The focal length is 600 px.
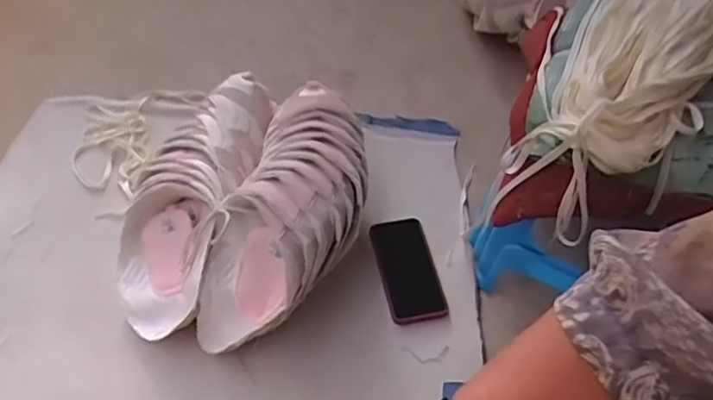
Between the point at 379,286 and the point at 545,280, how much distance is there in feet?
0.762

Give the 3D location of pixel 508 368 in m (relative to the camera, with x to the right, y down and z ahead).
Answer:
(0.077, 0.085, 0.304)

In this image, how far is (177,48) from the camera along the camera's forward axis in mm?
1327

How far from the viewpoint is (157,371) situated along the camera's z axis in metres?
0.776

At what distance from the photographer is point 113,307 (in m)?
0.827

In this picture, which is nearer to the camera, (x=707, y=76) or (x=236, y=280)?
(x=707, y=76)

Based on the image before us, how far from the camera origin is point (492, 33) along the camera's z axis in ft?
4.221

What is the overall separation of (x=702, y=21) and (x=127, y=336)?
0.798m

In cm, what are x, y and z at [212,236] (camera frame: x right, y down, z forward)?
(-18.8, 4.8, 79.1)

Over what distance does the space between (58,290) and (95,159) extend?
249 mm

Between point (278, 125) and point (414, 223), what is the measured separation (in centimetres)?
25.5

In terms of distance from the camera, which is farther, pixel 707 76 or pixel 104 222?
pixel 104 222

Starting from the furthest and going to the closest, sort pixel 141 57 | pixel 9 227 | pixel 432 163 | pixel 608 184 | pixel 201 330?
pixel 141 57 > pixel 432 163 > pixel 9 227 > pixel 201 330 > pixel 608 184

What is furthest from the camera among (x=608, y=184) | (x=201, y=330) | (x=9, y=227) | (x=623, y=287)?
(x=9, y=227)

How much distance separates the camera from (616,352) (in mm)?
280

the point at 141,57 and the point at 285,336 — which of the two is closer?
the point at 285,336

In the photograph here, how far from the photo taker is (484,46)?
4.169 ft

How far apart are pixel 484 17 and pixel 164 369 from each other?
35.12 inches

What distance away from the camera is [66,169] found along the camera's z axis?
968 millimetres

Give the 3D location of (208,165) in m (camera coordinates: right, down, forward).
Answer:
(-0.206, -0.049, 0.841)

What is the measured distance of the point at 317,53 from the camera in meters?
1.234

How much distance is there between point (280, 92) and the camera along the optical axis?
1270mm

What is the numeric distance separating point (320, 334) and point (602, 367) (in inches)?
23.12
